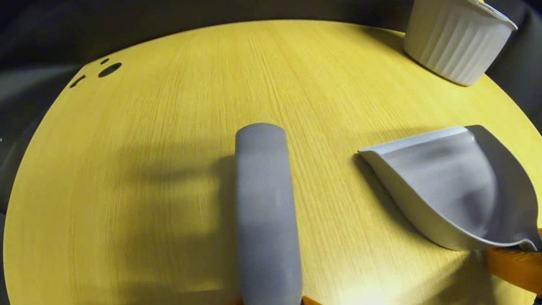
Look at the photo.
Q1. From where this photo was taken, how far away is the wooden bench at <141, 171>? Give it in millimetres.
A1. About 202 mm

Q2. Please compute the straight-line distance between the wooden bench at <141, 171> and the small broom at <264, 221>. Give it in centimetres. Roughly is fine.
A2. About 15 cm

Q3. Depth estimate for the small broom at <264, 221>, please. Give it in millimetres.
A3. About 115 mm

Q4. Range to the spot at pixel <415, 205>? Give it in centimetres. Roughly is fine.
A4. About 16 cm

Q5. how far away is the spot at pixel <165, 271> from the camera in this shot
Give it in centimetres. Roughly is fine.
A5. About 14 cm

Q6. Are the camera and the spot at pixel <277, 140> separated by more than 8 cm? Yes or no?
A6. Yes

